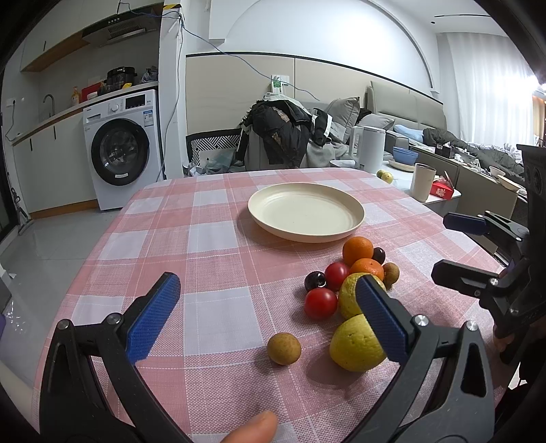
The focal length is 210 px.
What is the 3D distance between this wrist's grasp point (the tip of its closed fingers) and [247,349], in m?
0.088

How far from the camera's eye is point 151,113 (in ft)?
3.650

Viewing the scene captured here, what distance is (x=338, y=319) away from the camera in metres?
0.180

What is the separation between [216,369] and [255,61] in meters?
2.115

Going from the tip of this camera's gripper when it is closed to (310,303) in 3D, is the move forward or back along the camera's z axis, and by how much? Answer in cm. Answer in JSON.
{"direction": "forward", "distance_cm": 4.6}

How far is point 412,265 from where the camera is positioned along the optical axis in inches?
9.36

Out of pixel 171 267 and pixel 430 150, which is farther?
pixel 430 150

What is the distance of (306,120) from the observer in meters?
1.310

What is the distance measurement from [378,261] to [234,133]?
1.854 m

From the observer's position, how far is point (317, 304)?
0.173m

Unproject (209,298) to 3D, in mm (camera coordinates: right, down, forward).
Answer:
(-61, 90, 206)

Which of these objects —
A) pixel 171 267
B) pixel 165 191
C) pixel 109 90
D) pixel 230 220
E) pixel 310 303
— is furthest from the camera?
pixel 109 90

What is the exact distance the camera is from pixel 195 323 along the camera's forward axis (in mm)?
175

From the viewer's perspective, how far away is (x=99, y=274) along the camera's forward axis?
0.214 m

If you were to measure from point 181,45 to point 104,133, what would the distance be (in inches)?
32.06

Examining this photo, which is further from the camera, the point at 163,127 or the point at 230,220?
the point at 163,127

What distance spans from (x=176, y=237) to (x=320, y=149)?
122.3cm

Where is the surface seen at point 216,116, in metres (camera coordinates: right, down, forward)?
(-0.459, -0.894, 1.750)

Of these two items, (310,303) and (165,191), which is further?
(165,191)

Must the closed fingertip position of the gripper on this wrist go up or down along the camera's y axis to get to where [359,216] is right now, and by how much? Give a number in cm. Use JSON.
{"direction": "up", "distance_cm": 3.1}

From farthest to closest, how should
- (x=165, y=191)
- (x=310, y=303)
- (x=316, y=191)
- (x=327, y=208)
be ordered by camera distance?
(x=165, y=191) → (x=316, y=191) → (x=327, y=208) → (x=310, y=303)

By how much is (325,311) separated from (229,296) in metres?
0.100

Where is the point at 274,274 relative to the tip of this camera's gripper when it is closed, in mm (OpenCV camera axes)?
(10, 36, 111)

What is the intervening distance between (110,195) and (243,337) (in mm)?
1590

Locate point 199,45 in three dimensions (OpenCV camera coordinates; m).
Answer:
(-0.611, -1.540, 1.380)

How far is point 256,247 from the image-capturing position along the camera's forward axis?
0.940ft

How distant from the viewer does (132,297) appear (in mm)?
192
